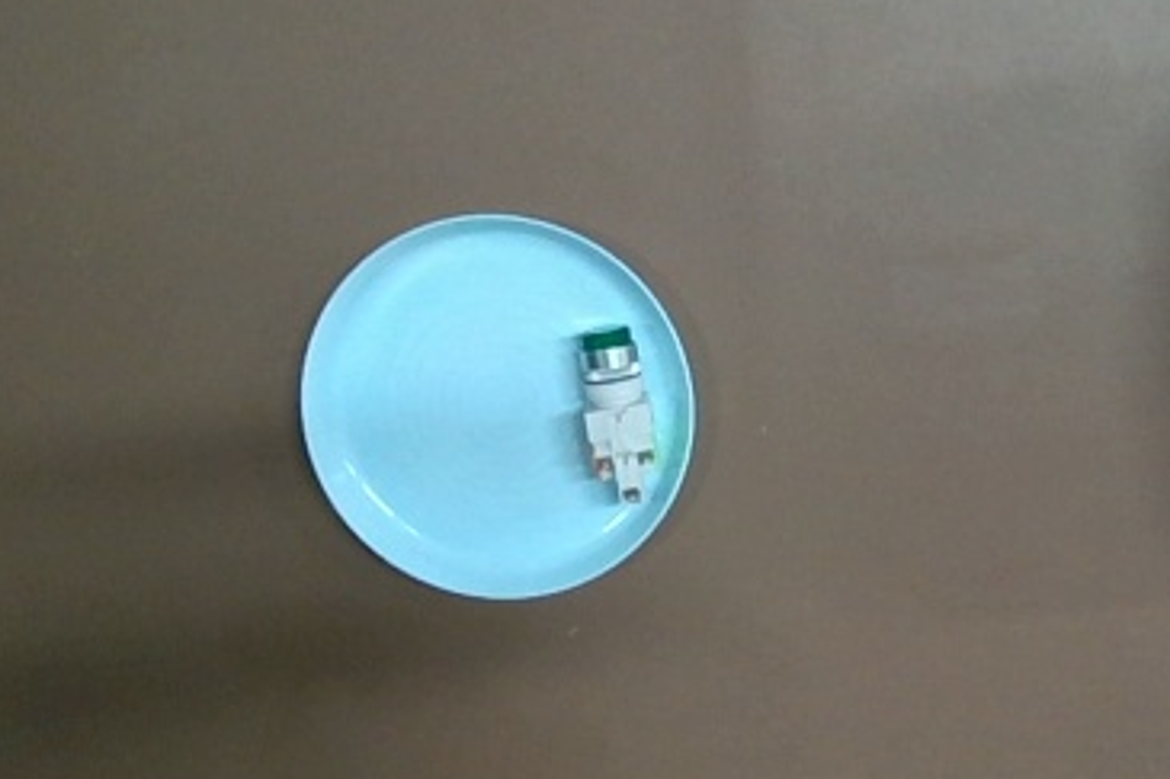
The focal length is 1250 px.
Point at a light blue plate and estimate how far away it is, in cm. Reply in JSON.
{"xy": [437, 386], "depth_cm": 59.6}
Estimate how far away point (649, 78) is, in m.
0.56
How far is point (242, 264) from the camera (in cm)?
58.3
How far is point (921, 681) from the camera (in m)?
0.64
